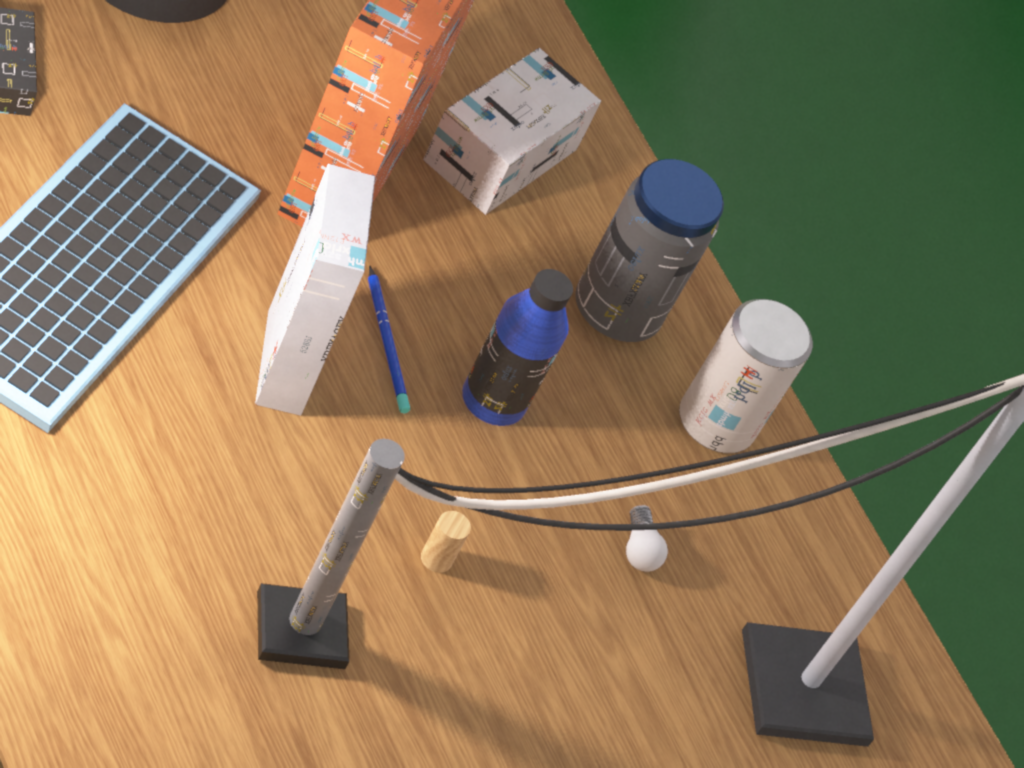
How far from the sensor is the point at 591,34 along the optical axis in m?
3.832

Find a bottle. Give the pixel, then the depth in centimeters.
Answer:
(519, 350), 210.2 centimeters

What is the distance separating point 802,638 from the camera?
212.1 centimetres

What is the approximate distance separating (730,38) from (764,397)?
1820 millimetres

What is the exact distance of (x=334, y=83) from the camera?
2.111 m

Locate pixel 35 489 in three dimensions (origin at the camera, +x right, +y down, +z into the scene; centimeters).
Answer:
(-33.8, 7.5, 200.1)

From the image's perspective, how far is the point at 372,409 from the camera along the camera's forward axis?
214.2 centimetres

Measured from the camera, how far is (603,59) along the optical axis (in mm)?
3810

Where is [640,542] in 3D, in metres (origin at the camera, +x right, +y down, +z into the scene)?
(0.096, 0.119, 2.111)

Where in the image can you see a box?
(511,130)

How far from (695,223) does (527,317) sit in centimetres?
16.4

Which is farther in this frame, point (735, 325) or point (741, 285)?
point (741, 285)

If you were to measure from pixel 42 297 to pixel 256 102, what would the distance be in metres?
0.302

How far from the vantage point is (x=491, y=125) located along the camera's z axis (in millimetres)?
2274

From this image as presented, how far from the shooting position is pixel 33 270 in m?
2.097

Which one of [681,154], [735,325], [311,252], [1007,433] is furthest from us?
[681,154]

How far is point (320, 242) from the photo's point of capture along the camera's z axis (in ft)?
6.521

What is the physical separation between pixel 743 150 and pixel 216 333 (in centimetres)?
175.7

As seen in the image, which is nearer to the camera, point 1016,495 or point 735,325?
point 735,325
